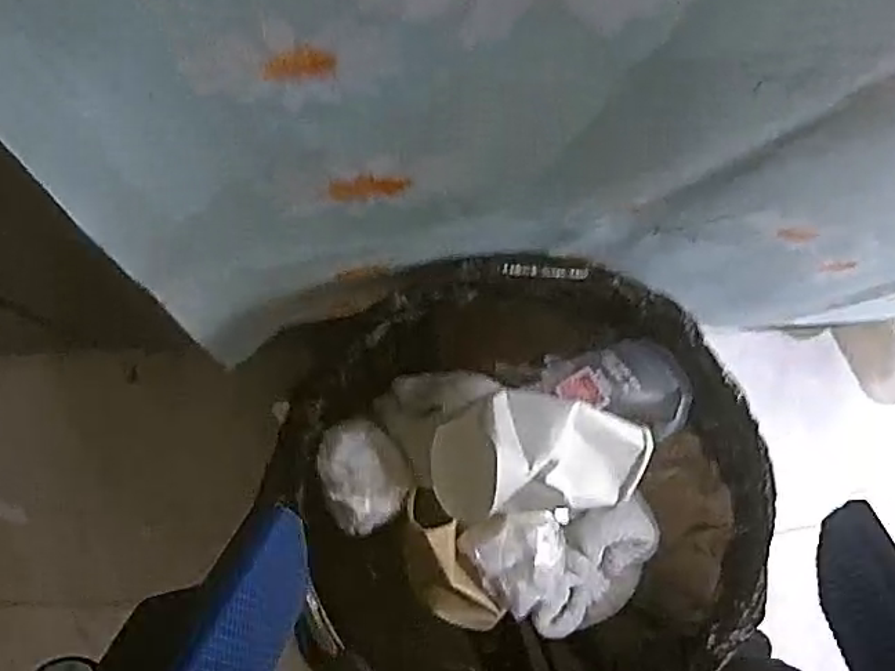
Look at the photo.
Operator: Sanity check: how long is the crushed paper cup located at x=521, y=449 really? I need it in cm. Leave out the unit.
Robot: 10.5
